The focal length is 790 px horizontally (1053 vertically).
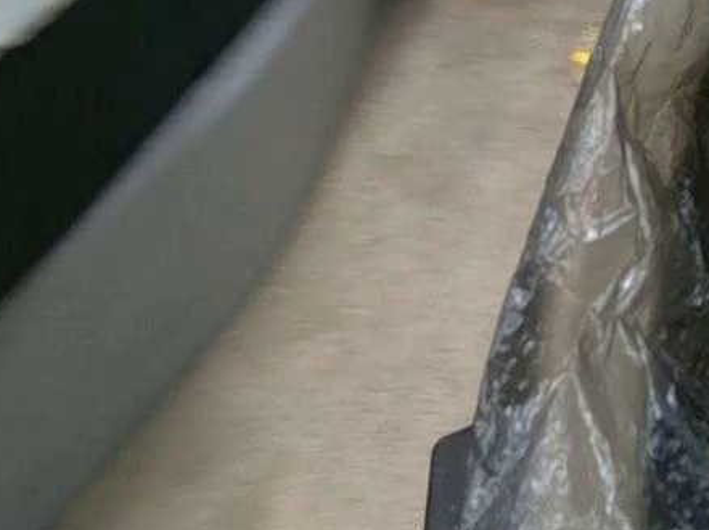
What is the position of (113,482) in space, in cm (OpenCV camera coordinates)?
(-21.0, 14.7, 73.1)

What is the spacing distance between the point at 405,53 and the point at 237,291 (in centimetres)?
48.0

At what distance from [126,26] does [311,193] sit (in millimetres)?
336

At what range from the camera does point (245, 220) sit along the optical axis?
0.89 meters

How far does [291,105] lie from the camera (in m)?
0.97

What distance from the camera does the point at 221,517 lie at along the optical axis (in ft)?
2.20

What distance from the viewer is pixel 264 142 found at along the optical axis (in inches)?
35.92

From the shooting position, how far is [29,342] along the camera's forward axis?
2.128 ft

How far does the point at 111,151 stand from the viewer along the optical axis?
71.7 cm

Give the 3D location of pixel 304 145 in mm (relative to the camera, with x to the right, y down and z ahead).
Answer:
(-56, -109, 1002)

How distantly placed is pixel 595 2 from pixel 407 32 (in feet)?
1.00

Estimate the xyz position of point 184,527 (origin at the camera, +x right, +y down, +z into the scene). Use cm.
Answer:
(-13.8, 16.4, 66.8)

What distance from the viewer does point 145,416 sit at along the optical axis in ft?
2.57

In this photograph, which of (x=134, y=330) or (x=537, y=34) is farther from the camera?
(x=537, y=34)

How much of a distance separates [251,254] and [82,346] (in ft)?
0.81

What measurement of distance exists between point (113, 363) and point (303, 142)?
35.5 cm

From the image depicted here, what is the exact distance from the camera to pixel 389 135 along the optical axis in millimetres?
1077

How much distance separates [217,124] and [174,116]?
0.164 feet

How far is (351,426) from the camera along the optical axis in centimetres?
72.6
